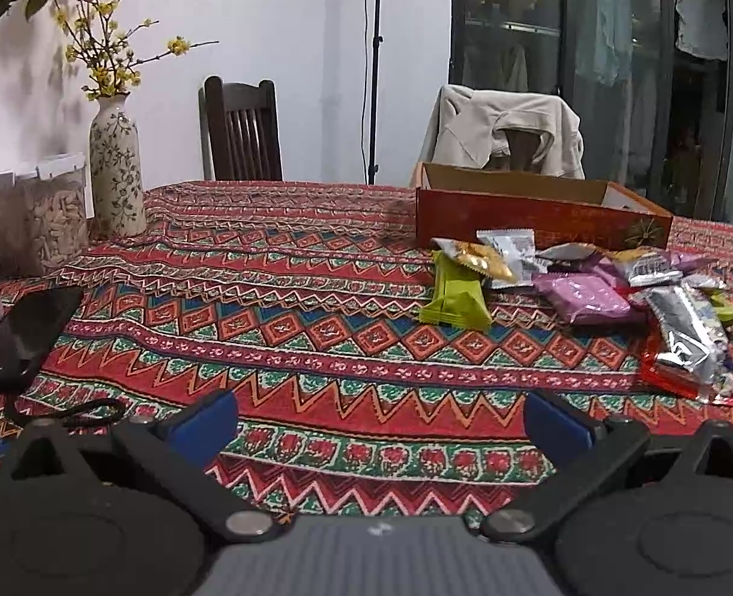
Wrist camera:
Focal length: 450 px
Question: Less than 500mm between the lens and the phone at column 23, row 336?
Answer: Yes.

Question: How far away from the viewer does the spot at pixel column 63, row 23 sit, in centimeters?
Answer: That's 42.1cm.

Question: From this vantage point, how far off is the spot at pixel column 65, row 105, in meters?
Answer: Depth: 0.498m.

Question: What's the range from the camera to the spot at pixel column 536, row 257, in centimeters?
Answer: Around 44.6cm.

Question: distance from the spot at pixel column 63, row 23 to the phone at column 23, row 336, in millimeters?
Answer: Somewhere around 449mm.

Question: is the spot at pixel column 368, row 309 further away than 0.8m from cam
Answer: No.

